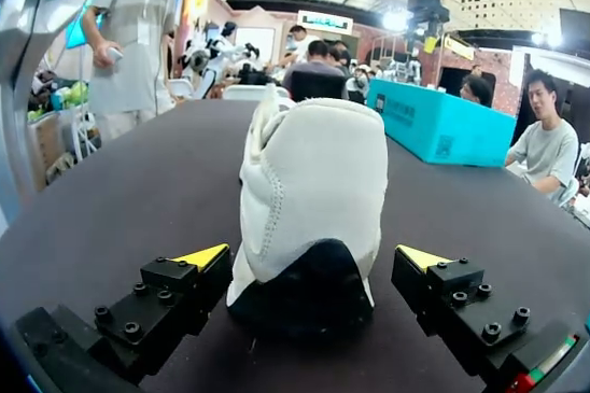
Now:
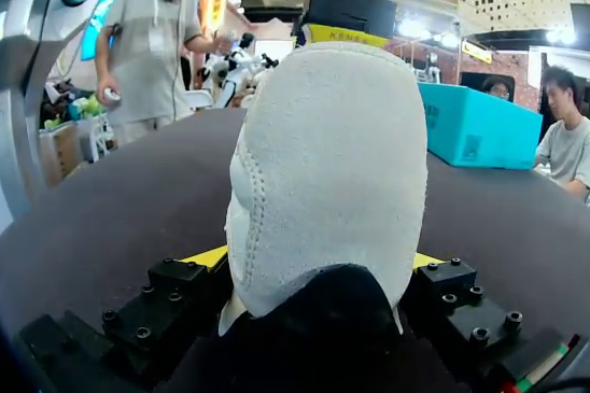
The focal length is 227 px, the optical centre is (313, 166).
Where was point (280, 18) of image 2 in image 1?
[262, 7]
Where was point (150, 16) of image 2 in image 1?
[139, 5]
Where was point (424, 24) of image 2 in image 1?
[407, 18]
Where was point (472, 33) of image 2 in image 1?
[455, 30]
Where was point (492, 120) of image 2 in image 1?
[466, 122]
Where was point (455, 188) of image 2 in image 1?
[427, 185]
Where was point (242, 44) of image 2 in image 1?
[224, 32]
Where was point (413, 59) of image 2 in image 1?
[394, 52]
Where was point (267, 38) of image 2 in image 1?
[249, 26]
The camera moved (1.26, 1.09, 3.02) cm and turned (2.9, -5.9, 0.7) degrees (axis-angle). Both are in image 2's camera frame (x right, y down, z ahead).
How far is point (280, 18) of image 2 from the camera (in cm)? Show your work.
Match in image 1: (262, 7)
Lens distortion: too large to triangulate
Estimated depth: about 593.7 cm
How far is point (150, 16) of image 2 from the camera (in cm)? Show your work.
Match in image 1: (139, 5)
Lens distortion: too large to triangulate
Estimated depth: about 57.0 cm
